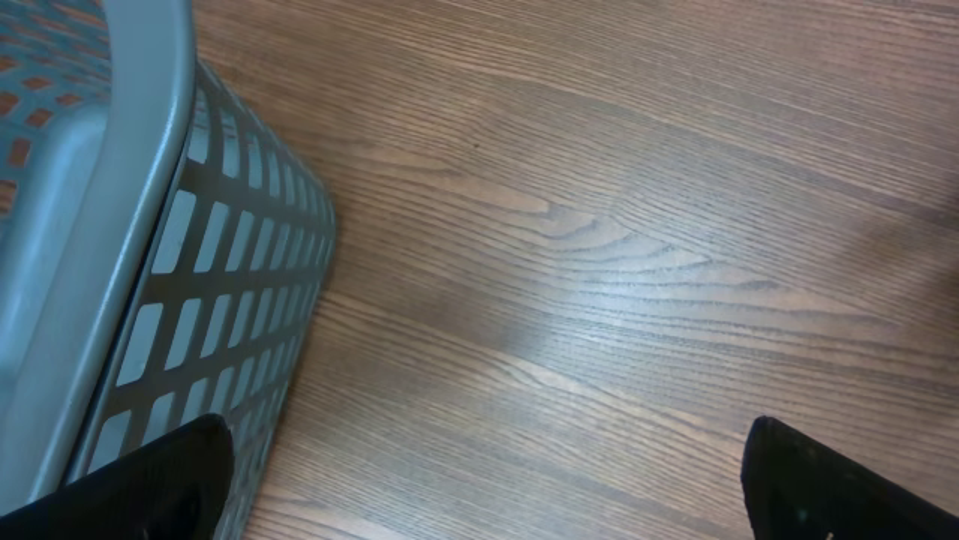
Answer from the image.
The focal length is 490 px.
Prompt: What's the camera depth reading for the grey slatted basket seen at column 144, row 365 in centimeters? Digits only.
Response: 16.3

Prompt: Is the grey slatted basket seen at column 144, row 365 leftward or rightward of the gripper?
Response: left

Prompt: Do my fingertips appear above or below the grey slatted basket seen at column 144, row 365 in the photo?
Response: below

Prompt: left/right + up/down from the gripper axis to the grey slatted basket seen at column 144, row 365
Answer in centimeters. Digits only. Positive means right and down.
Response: -11.4, 2.8

